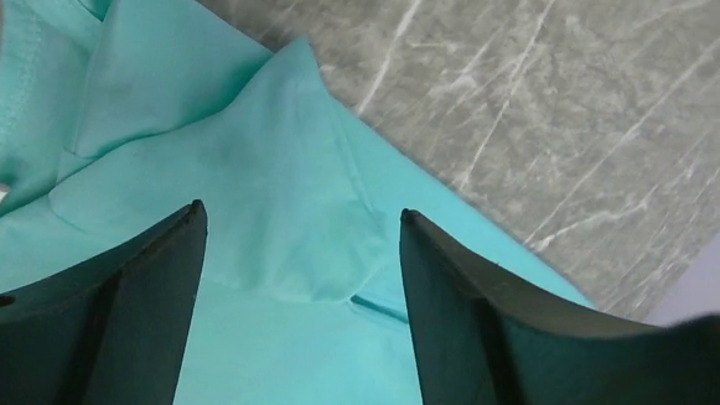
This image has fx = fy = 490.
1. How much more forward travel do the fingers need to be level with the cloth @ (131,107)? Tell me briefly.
Along the gripper's pointing direction, the cloth @ (131,107) lies ahead of the fingertips by 56 millimetres.
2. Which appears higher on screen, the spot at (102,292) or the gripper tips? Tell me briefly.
In the photo, the gripper tips appear higher than the spot at (102,292).
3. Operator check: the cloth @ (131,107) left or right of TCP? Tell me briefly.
To reach the cloth @ (131,107), the hand has to go left.
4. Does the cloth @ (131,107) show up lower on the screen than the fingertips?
No.
